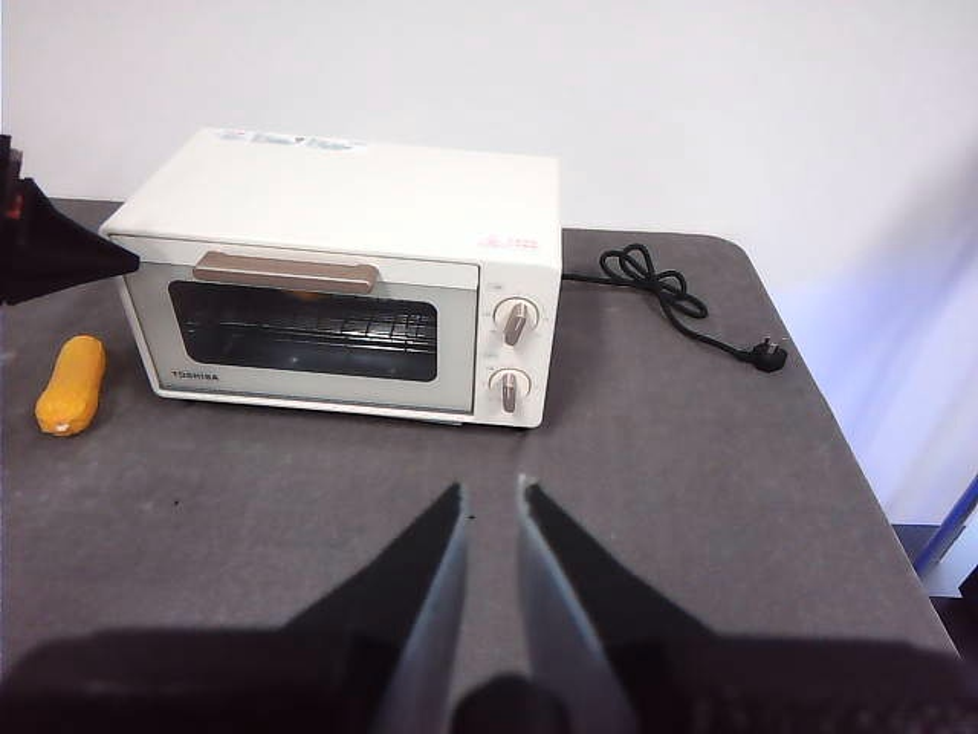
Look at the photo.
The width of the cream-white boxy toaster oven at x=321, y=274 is 33.2 centimetres.
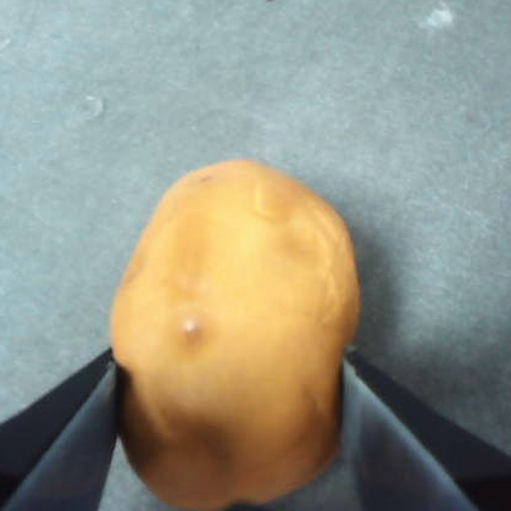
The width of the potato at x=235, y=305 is 5.1 centimetres.
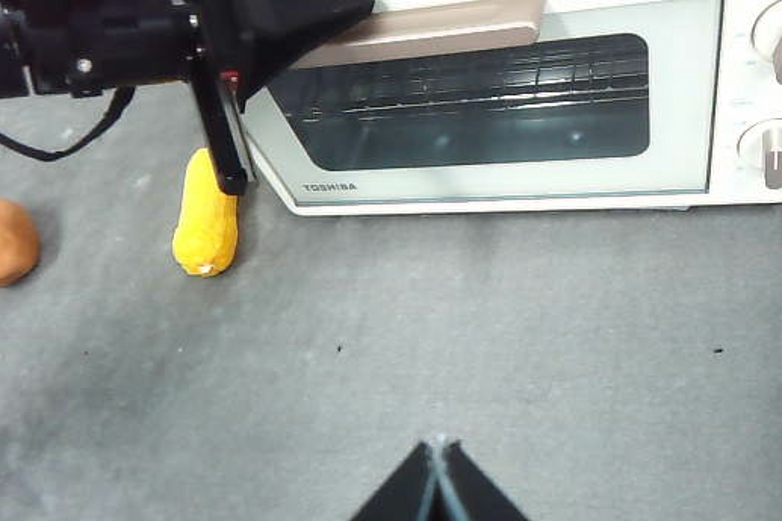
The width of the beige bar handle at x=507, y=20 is 2.3 centimetres.
